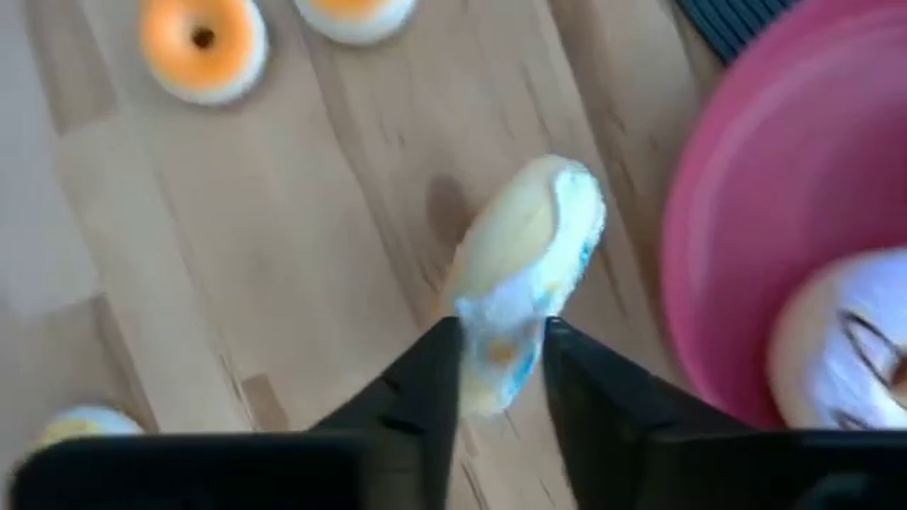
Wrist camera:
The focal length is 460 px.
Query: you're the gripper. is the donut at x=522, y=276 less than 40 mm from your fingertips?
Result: yes
